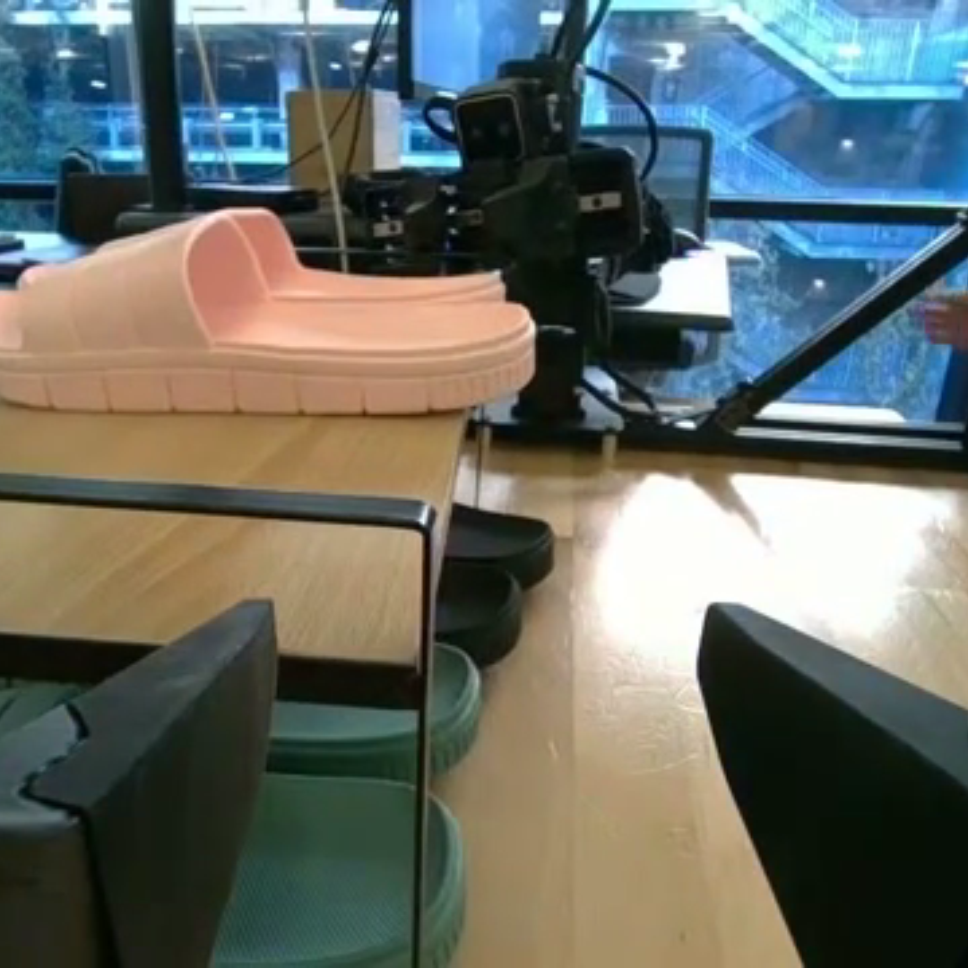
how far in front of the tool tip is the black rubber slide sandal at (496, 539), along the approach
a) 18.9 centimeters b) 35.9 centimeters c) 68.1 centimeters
b
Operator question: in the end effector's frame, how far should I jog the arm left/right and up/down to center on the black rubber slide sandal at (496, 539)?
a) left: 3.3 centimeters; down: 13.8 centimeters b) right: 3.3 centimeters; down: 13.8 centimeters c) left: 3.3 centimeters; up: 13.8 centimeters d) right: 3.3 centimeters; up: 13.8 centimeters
b
